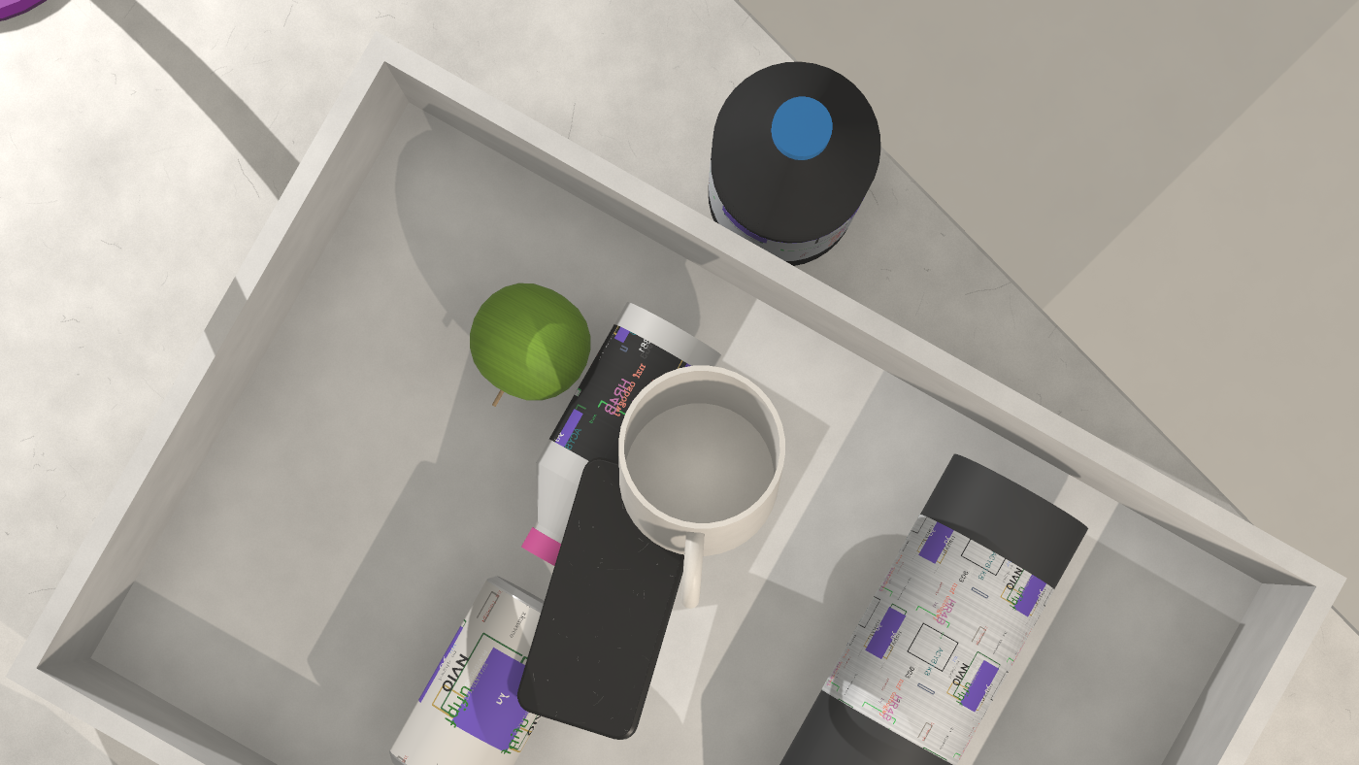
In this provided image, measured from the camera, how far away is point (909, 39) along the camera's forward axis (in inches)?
115.42

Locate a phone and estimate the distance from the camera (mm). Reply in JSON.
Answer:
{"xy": [601, 615], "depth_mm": 1881}

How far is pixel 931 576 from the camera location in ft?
6.18

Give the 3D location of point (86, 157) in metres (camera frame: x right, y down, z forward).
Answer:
(-0.350, -0.133, 1.979)

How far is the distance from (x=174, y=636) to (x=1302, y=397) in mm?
1277

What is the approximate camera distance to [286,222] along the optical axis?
5.927 ft

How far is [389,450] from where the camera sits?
196.8cm

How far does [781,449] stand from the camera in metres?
1.80

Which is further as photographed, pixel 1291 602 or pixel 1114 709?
pixel 1114 709

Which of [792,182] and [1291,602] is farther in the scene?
[1291,602]

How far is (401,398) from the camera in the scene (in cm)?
196.9

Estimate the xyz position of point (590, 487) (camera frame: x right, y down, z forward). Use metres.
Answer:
(-0.050, 0.059, 1.892)

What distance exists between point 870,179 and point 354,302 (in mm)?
375

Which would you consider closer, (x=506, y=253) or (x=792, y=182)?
(x=792, y=182)

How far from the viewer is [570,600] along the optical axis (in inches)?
74.28

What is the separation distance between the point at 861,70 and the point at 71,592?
4.238 ft

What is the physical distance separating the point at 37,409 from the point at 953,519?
0.54 m

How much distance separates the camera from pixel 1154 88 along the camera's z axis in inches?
115.34
